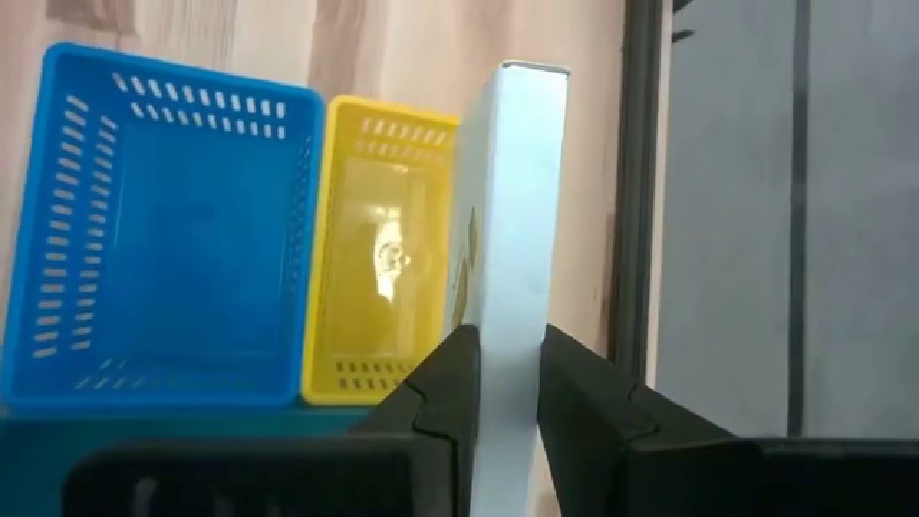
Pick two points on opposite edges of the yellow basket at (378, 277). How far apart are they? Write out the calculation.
Physical size ≈ 15.2 cm
Opposite edges: (367, 404), (395, 106)
Size in the image = sqrt((395 - 367)^2 + (404 - 106)^2) = 299 px
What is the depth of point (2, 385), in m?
0.18
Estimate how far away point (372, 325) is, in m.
0.28
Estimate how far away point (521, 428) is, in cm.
9.6
